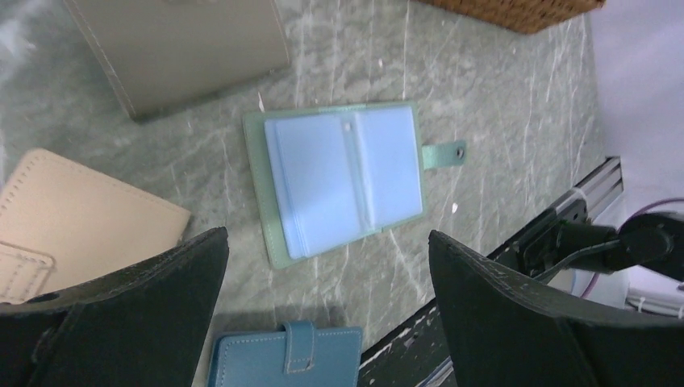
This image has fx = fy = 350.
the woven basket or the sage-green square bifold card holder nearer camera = sage-green square bifold card holder
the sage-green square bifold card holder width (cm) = 10
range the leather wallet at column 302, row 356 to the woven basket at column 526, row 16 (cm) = 40
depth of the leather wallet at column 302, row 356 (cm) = 23
